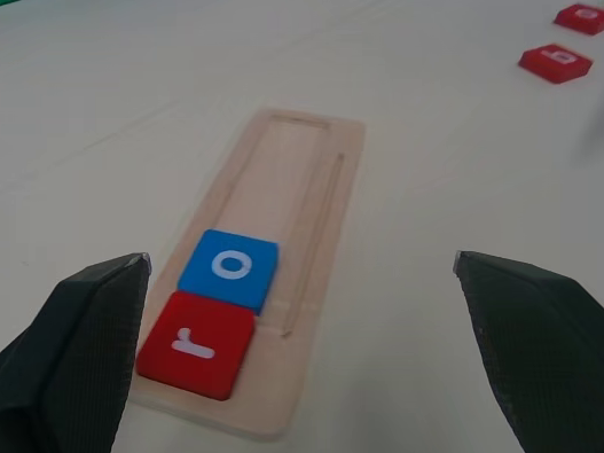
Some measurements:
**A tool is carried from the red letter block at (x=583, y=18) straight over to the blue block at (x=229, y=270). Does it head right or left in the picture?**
Left.

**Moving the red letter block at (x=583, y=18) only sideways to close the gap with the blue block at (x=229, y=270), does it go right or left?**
Left.

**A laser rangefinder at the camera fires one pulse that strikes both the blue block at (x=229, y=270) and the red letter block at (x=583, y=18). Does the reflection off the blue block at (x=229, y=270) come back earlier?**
Yes.

